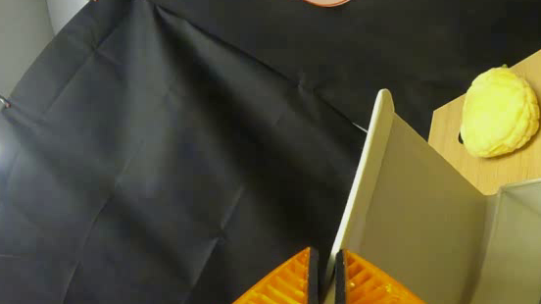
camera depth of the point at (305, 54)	995 millimetres
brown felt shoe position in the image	no brown felt shoe in this image
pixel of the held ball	not in this picture
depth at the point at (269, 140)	1059 millimetres
